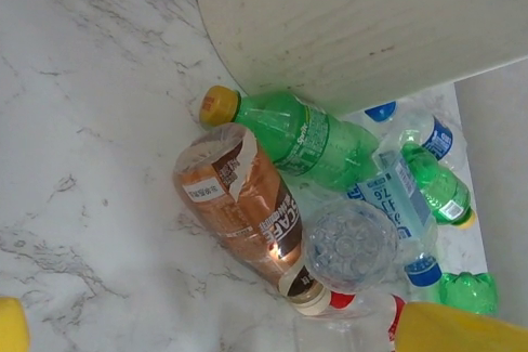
Q1. Measure the gap from the fingertips to the yellow cap at (220,104).
1. 34.2 cm 2. 10.9 cm 3. 15.9 cm 4. 23.4 cm
A1. 4.

Q2. Measure the gap from the fingertips to the yellow-capped green bottle at (318,147).
1. 14.1 cm 2. 25.7 cm
A2. 2.

